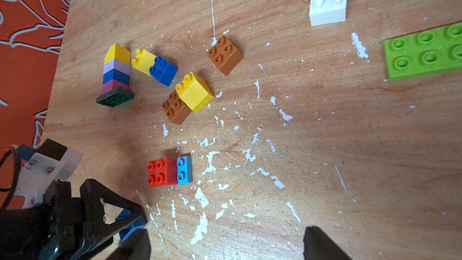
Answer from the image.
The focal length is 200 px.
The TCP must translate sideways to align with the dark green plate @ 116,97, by 20 cm left.
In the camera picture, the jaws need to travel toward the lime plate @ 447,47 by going up.
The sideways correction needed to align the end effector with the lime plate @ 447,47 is 16 cm right.
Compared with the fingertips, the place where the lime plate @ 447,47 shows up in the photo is higher.
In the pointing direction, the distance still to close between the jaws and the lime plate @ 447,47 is 9 cm.
